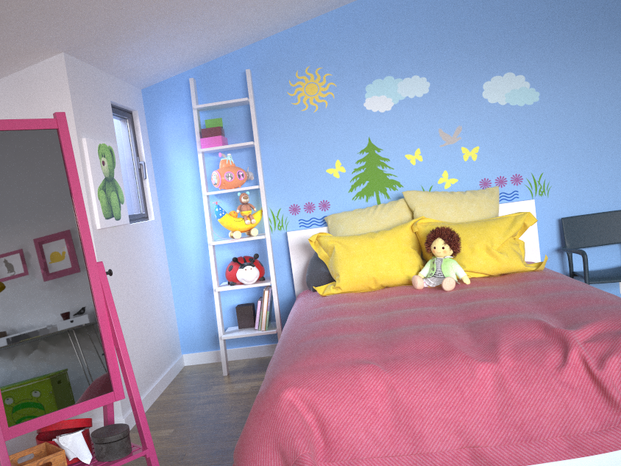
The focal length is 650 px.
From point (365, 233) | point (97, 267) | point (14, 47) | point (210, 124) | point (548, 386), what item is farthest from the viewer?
point (210, 124)

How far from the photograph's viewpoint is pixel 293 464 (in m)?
2.00

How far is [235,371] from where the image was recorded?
403 centimetres

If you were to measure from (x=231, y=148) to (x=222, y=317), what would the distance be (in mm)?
1057

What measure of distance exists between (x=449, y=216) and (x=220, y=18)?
1684 millimetres

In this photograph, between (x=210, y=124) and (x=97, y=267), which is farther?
(x=210, y=124)

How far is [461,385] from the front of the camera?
83.5 inches

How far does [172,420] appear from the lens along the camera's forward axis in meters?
3.24

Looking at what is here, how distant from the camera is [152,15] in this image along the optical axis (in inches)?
118

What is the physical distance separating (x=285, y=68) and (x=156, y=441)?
2.40 meters

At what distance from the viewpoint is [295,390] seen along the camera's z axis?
7.13 feet

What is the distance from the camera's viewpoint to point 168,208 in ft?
14.0

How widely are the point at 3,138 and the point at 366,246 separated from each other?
1.94 metres

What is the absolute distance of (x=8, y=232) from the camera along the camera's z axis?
90.3 inches

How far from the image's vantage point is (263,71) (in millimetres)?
4174

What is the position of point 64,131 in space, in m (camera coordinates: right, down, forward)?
(-0.95, -0.39, 2.49)

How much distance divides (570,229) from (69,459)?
3161mm

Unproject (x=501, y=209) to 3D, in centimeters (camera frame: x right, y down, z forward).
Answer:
(118, -14, 409)

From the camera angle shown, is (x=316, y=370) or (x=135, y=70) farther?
(x=135, y=70)

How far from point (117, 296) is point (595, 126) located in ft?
9.94

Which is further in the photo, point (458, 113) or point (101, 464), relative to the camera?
point (458, 113)

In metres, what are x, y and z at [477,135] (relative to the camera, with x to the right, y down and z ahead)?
(1.05, -0.61, 4.15)

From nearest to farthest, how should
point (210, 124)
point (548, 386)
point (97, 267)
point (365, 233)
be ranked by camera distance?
1. point (548, 386)
2. point (97, 267)
3. point (365, 233)
4. point (210, 124)
